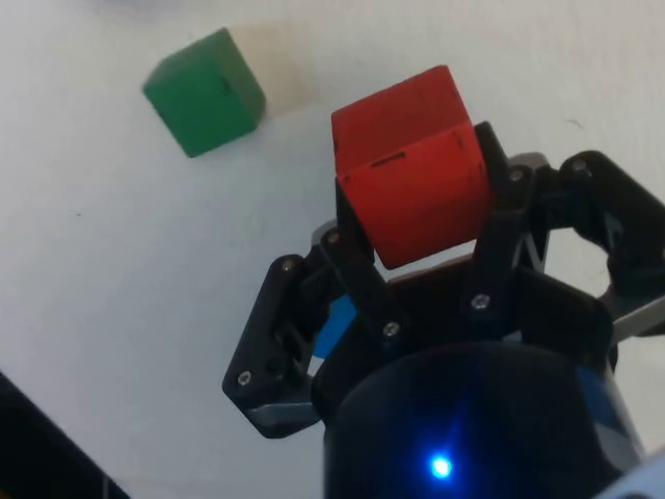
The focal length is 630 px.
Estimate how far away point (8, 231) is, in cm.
49.3
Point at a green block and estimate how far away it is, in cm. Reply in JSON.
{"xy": [204, 90], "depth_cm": 36.1}
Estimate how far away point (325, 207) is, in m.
0.464
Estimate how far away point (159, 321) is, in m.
0.543
